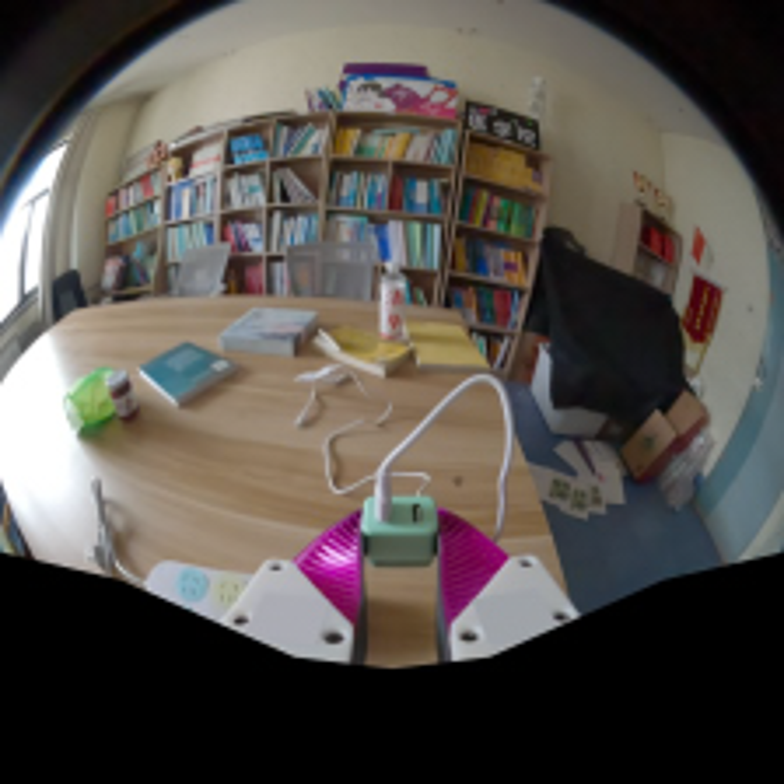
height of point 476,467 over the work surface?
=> 0 mm.
